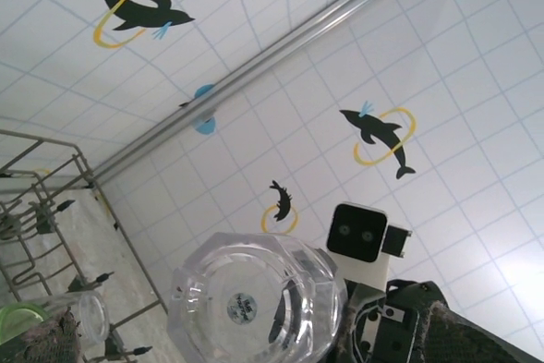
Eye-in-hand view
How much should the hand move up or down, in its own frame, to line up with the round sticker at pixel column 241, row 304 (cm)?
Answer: 3.0 down
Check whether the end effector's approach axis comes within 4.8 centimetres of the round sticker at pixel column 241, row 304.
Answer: Yep.
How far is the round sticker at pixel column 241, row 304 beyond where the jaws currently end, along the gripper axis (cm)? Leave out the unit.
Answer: 4.1
